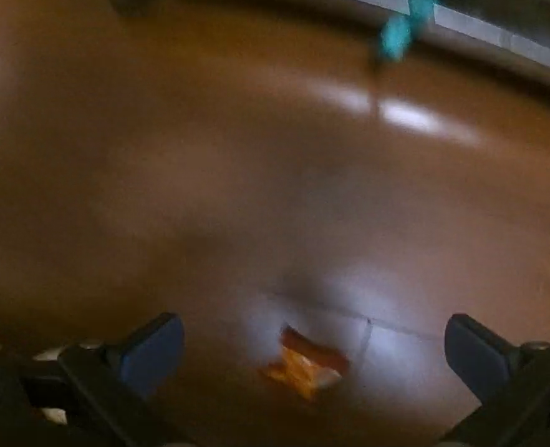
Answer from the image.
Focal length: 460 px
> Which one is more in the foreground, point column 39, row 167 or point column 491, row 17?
point column 491, row 17
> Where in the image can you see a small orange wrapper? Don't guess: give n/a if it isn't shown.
column 305, row 364
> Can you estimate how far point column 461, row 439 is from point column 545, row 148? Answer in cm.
38.9 cm
